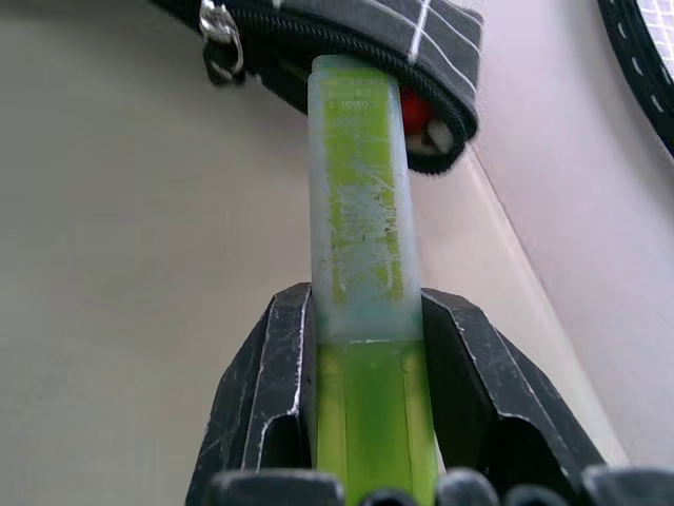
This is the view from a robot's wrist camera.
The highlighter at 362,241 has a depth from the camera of 90 mm.
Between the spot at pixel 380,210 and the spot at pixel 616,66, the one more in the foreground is the spot at pixel 380,210.
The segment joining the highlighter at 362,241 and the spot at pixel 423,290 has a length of 17 mm.
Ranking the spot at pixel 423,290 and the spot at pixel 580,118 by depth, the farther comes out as the spot at pixel 580,118.
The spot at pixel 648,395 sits 190 mm from the camera.
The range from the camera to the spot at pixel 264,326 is 75 mm.
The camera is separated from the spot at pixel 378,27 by 106 mm.
